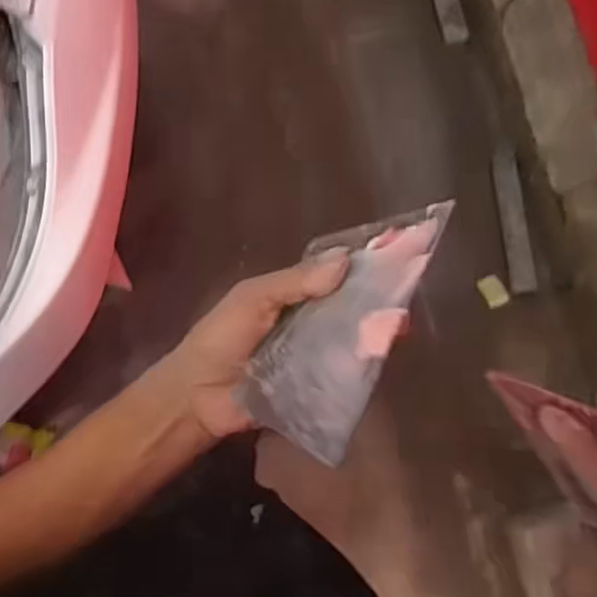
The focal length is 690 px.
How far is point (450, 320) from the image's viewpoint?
1662mm

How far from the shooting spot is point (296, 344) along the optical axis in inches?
15.29

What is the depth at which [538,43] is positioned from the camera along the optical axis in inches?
55.67

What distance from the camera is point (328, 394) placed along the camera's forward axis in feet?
1.138

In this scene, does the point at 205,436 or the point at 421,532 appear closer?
the point at 205,436

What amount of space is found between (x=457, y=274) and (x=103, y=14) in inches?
46.03

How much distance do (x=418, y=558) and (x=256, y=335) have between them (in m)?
1.324

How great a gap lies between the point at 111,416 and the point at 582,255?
4.253 feet

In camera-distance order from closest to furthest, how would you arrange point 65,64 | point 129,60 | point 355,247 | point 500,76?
point 355,247
point 65,64
point 129,60
point 500,76

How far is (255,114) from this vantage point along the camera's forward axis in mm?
1645

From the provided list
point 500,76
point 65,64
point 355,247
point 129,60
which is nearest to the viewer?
point 355,247

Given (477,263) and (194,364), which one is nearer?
(194,364)

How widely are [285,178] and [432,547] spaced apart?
2.856ft

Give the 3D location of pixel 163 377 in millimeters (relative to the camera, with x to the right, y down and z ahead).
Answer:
(-85, 48, 424)

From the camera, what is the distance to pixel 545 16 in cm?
136.4

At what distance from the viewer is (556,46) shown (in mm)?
1373

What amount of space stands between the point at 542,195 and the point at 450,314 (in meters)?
0.324

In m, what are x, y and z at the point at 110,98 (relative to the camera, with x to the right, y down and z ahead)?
(-0.189, -0.201, 0.663)

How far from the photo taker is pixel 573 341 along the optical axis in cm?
161.1

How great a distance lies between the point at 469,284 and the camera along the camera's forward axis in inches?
65.29

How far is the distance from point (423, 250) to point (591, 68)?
111.7cm

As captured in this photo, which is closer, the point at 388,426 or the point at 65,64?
the point at 65,64

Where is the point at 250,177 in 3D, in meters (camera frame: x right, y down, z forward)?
(-0.123, -0.297, 1.679)
